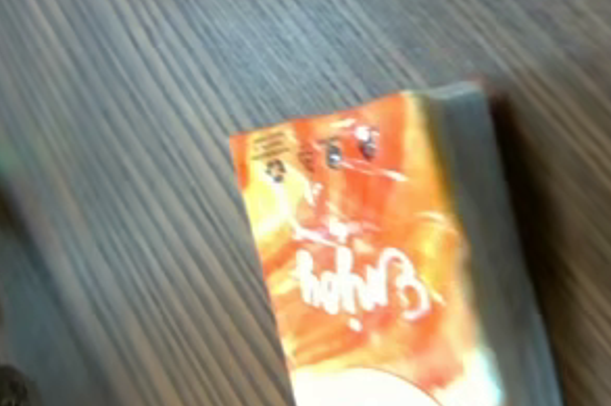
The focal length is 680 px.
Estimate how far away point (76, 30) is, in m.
0.225
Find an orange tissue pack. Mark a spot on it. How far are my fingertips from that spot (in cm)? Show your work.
Where the fingertips would meet: pixel (354, 403), depth ≈ 9.5 cm
Orange tissue pack: pixel (370, 180), depth ≈ 11.5 cm
Forward = object depth − fingertip depth = 11.5 − 9.5 = 2.0 cm
Right of the fingertips ≈ 0.3 cm
Down from the fingertips ≈ -3.1 cm
Distance = √(forward² + right² + down²) = √(2.0² + 0.3² + (-3.1)²) = 3.7 cm
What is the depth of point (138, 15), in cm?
20.1
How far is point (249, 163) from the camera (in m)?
0.135
